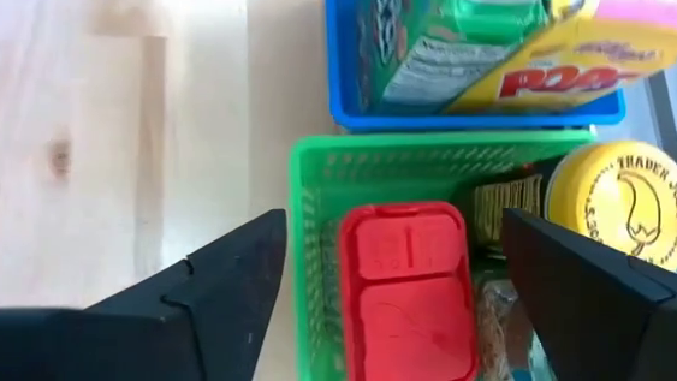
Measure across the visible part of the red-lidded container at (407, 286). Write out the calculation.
Real span ~ 4.6 cm
Edges: (342, 298), (471, 289)
Apparent span = sqrt((471 - 342)**2 + (298 - 289)**2) = 129 px
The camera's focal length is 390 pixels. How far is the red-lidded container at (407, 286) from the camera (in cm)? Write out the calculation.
Depth = focal length * real span / apparent span = 390 * 4.6 / 129 = 13.9 cm
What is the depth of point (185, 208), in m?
0.203
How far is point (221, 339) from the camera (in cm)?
6.9
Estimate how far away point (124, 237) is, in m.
0.195
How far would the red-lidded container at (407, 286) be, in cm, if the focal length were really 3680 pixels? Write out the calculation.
Depth = focal length * real span / apparent span = 3680 * 4.6 / 129 = 131.2 cm
